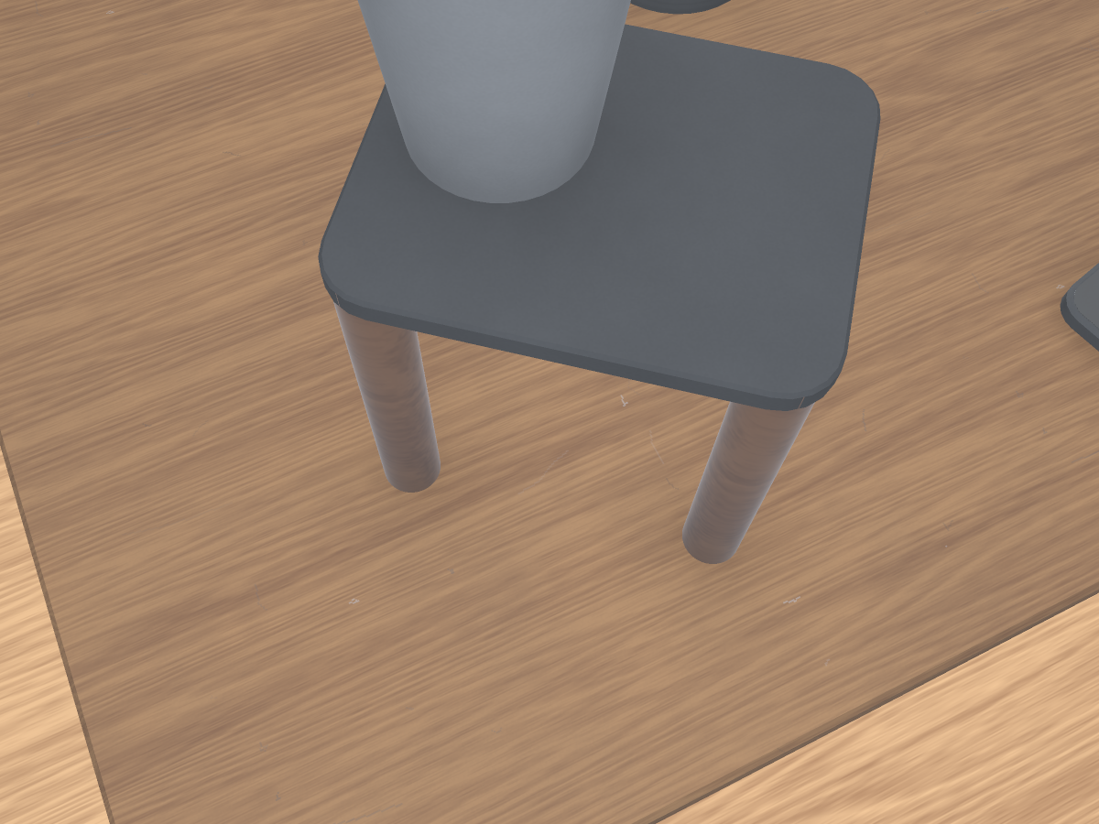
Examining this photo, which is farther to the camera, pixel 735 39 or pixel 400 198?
pixel 735 39

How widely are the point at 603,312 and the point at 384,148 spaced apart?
2.78 inches

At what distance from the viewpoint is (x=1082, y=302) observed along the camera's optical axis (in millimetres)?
386

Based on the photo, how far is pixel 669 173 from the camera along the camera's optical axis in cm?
26.9

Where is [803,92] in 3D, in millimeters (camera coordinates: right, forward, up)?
(65, 282, 82)

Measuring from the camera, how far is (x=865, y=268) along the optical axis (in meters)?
0.400

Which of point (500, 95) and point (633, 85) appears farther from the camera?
point (633, 85)

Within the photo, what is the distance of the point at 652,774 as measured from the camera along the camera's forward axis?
321mm

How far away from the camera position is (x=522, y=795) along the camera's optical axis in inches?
12.52

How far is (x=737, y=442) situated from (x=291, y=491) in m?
0.157

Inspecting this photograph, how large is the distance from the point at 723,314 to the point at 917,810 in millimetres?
903

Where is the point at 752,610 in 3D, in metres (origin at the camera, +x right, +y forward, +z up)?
(0.064, 0.343, -0.062)

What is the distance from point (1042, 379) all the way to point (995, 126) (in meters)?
0.112

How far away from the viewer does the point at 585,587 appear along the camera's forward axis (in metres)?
0.346

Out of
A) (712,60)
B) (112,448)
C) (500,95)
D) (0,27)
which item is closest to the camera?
(500,95)

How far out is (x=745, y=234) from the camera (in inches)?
10.31

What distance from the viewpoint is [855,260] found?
0.259 m

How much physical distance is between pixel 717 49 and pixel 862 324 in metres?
0.138

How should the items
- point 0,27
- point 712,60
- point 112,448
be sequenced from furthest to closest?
point 0,27 → point 112,448 → point 712,60

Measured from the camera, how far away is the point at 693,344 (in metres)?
0.248

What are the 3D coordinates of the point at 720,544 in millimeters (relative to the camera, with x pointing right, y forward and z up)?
(52, 333, -40)

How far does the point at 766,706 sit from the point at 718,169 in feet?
0.531
